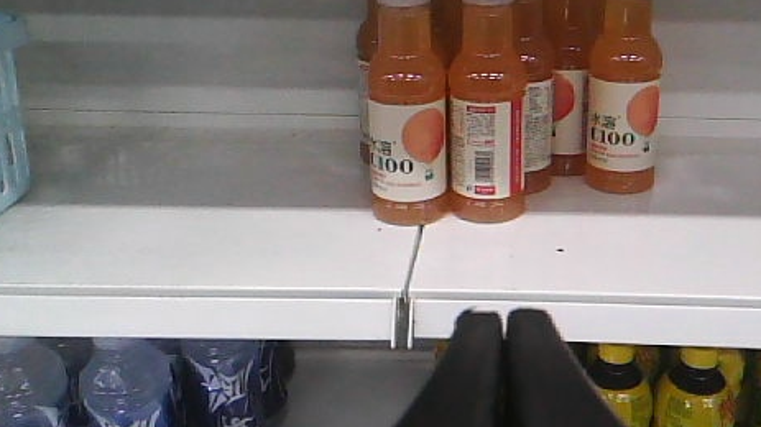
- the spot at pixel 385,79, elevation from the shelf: 12 cm
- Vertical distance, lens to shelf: 30 cm
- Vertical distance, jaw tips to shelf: 23 cm
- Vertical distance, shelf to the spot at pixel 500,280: 0 cm
